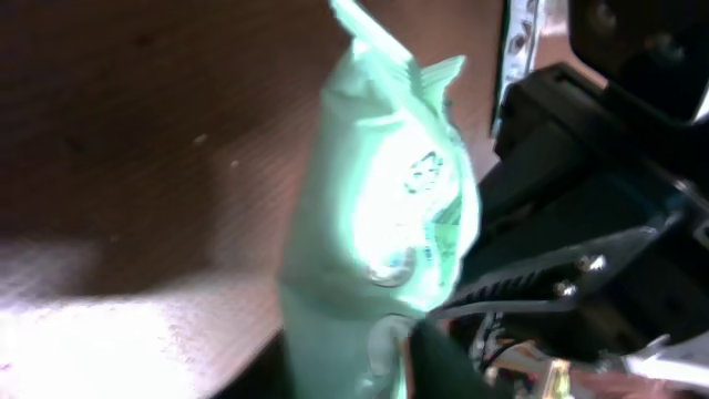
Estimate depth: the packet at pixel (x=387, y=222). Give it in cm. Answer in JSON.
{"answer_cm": 7.9}
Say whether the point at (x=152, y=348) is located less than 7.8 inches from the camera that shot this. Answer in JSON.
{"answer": true}
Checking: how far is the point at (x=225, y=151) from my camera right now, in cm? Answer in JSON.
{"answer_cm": 14.4}
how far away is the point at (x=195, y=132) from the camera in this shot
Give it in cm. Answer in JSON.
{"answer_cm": 13.2}
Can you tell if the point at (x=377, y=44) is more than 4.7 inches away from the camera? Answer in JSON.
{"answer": false}
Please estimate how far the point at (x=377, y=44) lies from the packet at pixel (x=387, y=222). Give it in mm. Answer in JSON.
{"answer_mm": 40}
